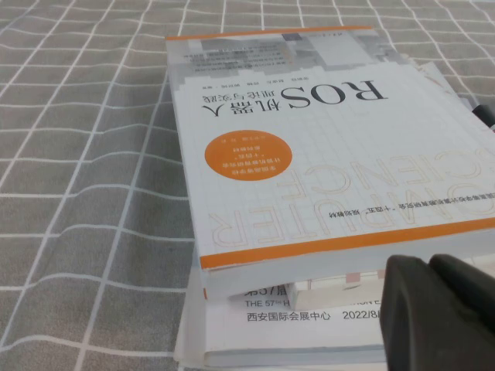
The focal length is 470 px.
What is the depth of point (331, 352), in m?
0.23
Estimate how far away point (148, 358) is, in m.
0.23
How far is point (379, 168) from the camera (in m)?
0.27
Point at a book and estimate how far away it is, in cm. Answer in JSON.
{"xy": [309, 171], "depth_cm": 26.7}
